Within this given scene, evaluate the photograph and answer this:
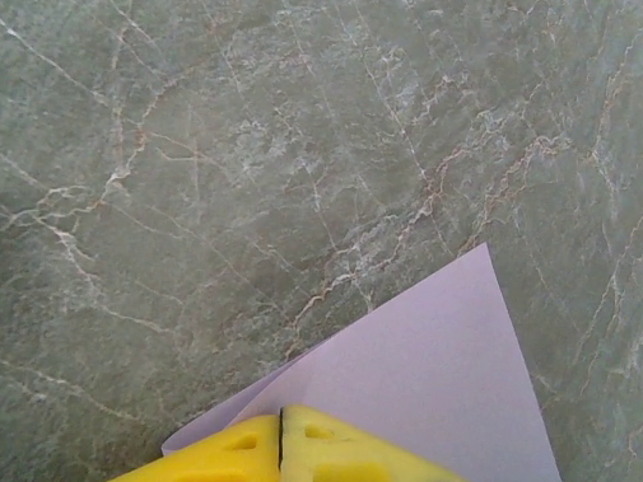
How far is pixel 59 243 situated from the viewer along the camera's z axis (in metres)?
0.072

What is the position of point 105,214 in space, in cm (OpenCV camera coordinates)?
(-3.4, -0.4, 7.6)

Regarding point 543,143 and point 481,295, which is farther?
point 543,143

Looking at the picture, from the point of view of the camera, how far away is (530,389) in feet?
0.480

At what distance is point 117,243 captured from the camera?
0.077m

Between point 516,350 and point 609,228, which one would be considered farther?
point 609,228

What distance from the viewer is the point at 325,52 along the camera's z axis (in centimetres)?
10.5

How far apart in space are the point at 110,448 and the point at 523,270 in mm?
118

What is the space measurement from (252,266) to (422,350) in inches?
1.96

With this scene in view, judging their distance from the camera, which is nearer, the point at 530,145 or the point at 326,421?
the point at 326,421

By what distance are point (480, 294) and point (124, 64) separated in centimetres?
10.1

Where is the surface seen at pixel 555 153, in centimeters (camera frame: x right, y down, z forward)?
(7.2, -2.7, 16.0)

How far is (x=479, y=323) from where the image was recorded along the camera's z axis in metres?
0.133

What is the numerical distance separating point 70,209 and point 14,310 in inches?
0.66

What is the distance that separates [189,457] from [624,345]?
16.9cm

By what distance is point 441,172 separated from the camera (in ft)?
0.414

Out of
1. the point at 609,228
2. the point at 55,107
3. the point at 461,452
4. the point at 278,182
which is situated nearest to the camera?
the point at 55,107

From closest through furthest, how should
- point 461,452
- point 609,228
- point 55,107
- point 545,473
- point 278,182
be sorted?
point 55,107 → point 278,182 → point 461,452 → point 545,473 → point 609,228

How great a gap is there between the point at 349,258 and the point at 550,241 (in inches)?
3.15

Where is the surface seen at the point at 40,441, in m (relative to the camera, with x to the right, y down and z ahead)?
(-0.041, 0.029, 0.069)

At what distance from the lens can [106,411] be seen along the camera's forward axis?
7.5 centimetres

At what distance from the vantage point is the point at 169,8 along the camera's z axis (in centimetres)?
8.5

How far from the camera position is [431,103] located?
12.5cm
